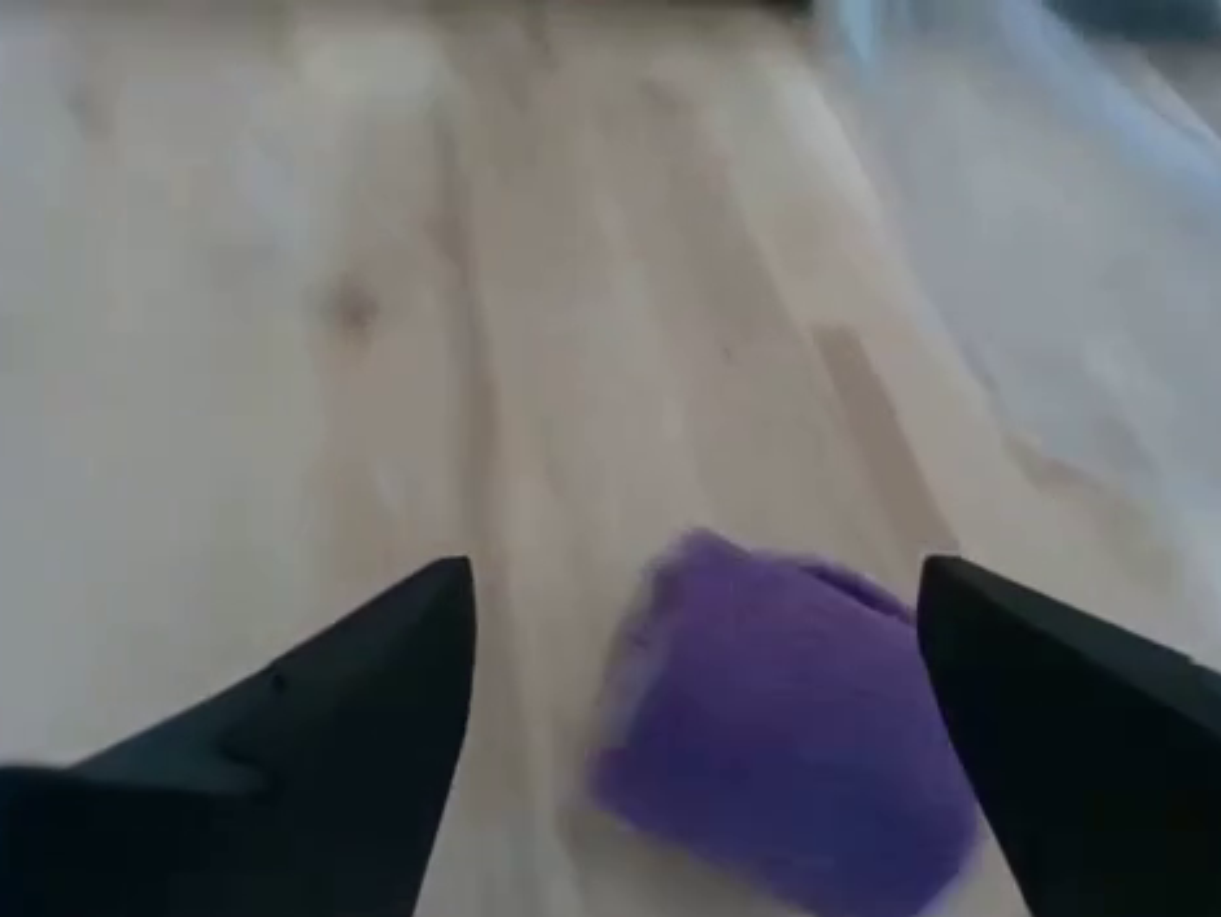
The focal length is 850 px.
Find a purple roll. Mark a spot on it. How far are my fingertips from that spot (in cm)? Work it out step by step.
Where the fingertips would meet: pixel (708, 609), depth ≈ 10.9 cm
Purple roll: pixel (778, 765), depth ≈ 12.9 cm
Forward = object depth - fingertip depth = 12.9 - 10.9 = 2.0 cm
Right of the fingertips ≈ 1.3 cm
Down from the fingertips ≈ 2.7 cm
Total distance = √(forward² + right² + down²) = √(2.0² + 1.3² + 2.7²) = 3.6 cm
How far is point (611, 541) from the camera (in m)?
0.184
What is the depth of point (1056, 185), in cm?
29.7
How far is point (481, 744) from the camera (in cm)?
15.6
